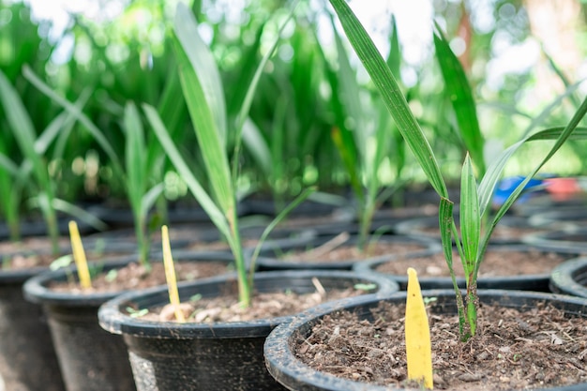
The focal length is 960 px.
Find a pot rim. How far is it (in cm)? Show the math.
Pixel: (214, 329)
Edges: (101, 323), (397, 284)
Size in the image = √((397 - 101)² + (323 - 284)²) = 299 px
Real size ≈ 29.6 cm
Depth = focal length × real size / size in the image = 960 × 29.6 / 299 = 95.0 cm
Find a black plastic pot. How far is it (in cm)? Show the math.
Pixel: (482, 280)
Edges: (354, 269), (570, 256)
Size in the image = √((570 - 354)² + (269 - 256)²) = 216 px
Real size ≈ 24.4 cm
Depth = focal length × real size / size in the image = 960 × 24.4 / 216 = 108.4 cm
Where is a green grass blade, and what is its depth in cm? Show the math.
Pixel: (203, 104)
Edges: (181, 3), (230, 213)
Size in the image = √((230 - 181)² + (213 - 3)²) = 216 px
Real size ≈ 23.4 cm
Depth = focal length × real size / size in the image = 960 × 23.4 / 216 = 104.0 cm
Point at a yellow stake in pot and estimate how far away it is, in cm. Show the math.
Pixel: (171, 275)
Edges: (162, 226), (179, 321)
Size in the image = √((179 - 162)² + (321 - 226)²) = 97 px
Real size ≈ 9.9 cm
Depth = focal length × real size / size in the image = 960 × 9.9 / 97 = 98.0 cm
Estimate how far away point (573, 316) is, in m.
0.89
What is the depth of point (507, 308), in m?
0.92
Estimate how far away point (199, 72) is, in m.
1.05
